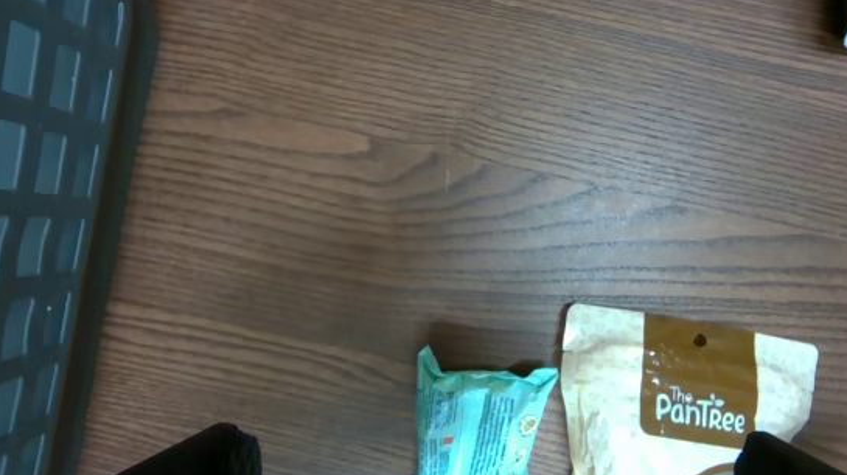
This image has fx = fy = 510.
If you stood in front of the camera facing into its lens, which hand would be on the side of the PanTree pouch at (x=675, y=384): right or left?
left
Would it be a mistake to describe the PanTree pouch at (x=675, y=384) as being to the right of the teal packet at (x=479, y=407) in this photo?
no
